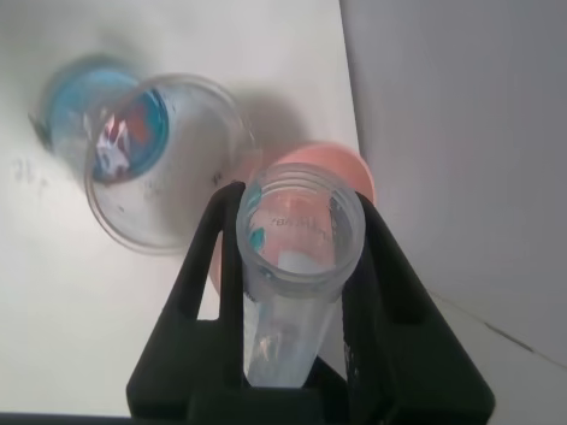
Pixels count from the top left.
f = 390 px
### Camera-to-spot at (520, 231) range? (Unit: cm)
31.7 cm

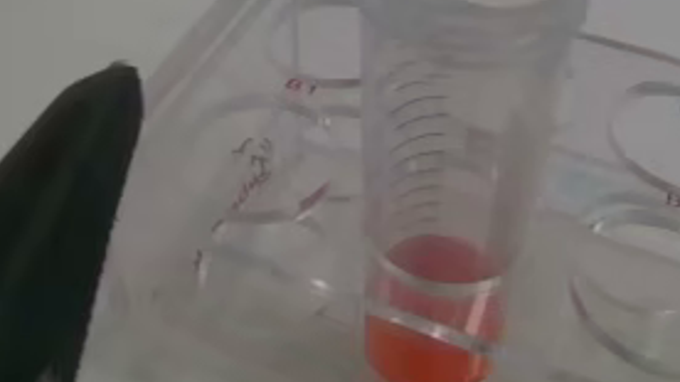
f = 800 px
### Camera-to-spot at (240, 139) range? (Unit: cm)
24.5 cm

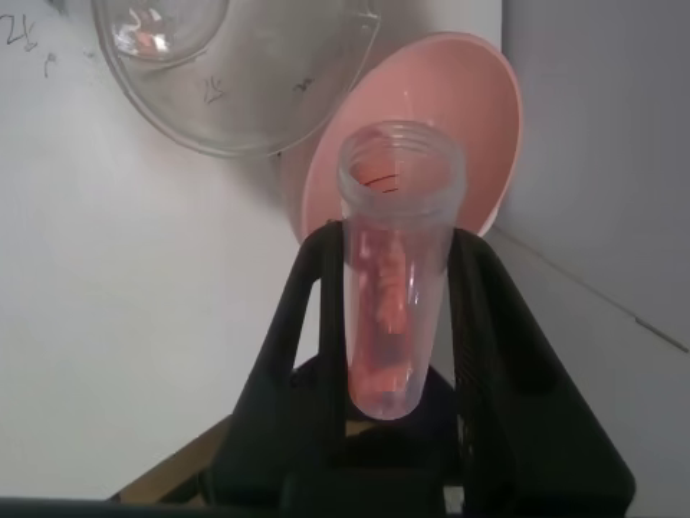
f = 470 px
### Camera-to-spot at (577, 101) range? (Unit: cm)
30.5 cm

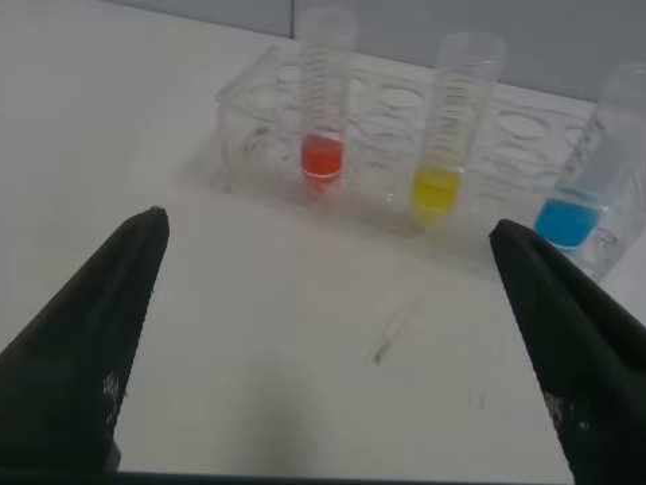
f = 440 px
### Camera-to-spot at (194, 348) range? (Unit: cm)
22.6 cm

